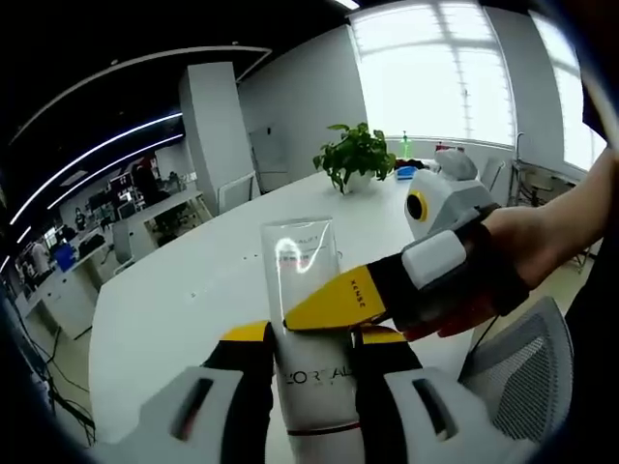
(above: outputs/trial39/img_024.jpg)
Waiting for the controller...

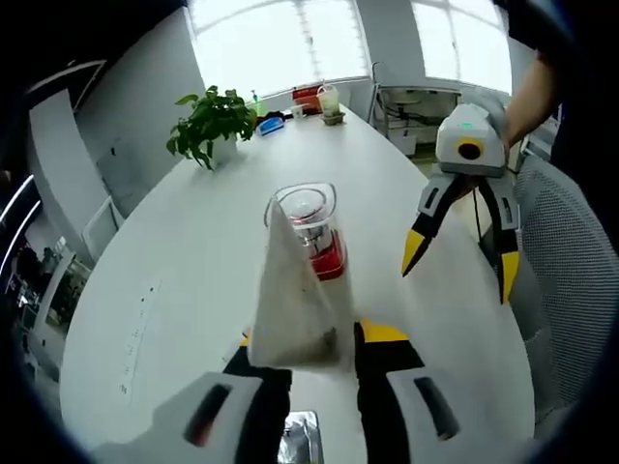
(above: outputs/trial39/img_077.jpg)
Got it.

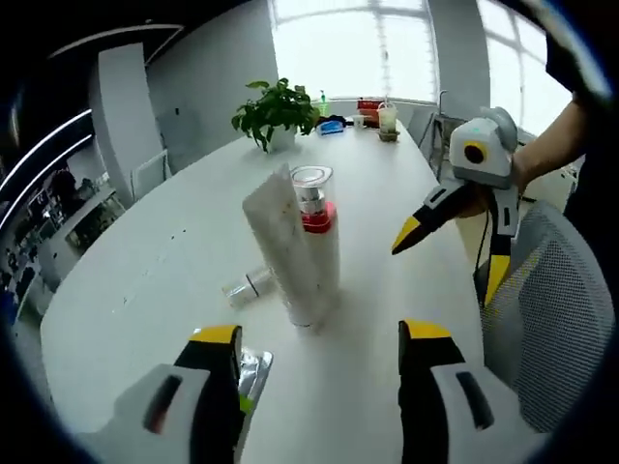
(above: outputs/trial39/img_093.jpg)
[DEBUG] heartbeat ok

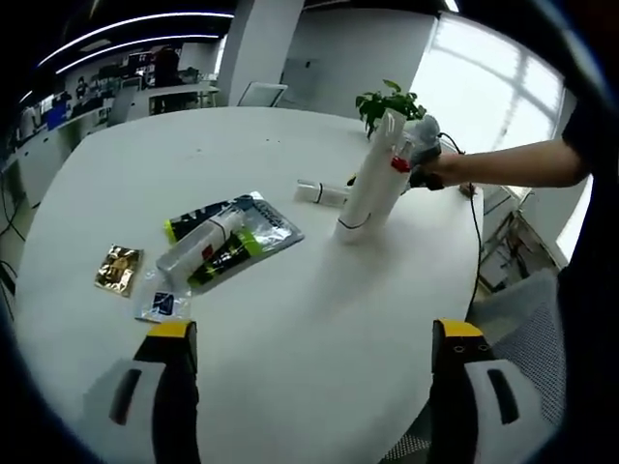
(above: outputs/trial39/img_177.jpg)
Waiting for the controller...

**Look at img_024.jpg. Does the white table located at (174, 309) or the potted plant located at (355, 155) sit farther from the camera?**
potted plant

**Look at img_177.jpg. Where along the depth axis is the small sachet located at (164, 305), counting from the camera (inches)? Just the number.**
5.9

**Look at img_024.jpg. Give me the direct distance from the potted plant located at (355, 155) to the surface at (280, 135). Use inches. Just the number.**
106.7

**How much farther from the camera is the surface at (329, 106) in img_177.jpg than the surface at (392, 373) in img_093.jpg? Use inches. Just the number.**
97.4

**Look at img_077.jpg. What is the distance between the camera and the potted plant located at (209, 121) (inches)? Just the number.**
22.6

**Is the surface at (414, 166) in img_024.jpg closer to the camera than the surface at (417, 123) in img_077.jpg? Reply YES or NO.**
YES

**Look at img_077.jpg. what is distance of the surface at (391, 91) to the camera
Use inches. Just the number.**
62.4

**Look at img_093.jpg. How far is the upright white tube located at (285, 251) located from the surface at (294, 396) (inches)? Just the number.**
6.4

